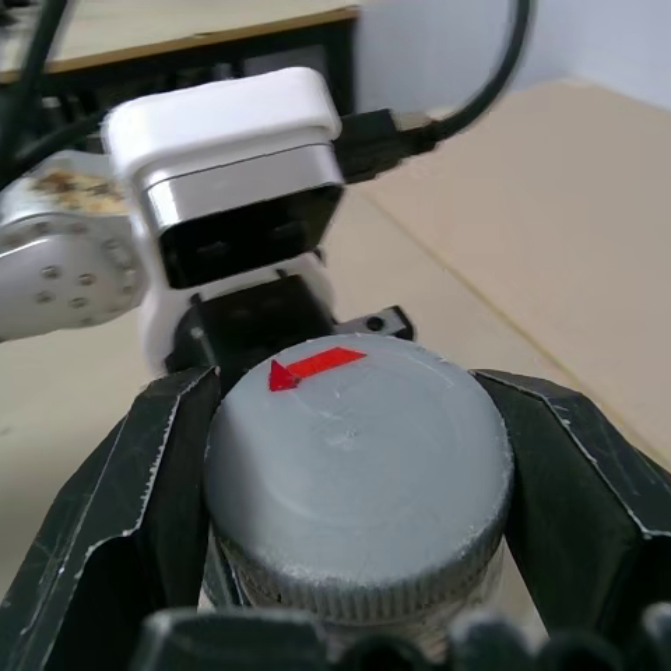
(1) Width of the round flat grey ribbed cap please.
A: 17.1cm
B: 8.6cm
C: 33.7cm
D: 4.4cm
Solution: D
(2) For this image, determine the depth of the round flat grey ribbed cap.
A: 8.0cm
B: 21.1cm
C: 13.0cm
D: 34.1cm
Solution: A
